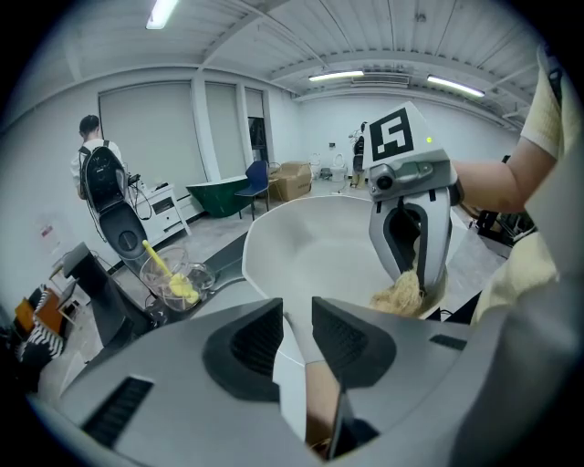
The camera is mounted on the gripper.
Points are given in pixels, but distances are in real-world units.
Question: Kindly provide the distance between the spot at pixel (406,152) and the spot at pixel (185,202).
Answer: My estimate is 290 centimeters.

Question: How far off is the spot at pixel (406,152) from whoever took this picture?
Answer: Looks like 10 centimeters.

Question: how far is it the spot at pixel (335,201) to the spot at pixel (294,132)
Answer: About 481 centimeters apart.

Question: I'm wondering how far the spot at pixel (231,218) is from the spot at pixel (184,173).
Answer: About 127 centimeters, straight-line.

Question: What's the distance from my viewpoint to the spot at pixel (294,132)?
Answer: It's about 393 centimeters away.

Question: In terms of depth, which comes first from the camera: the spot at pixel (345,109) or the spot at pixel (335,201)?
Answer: That's the spot at pixel (335,201).

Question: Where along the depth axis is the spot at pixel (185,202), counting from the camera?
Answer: 207 centimeters, roughly.

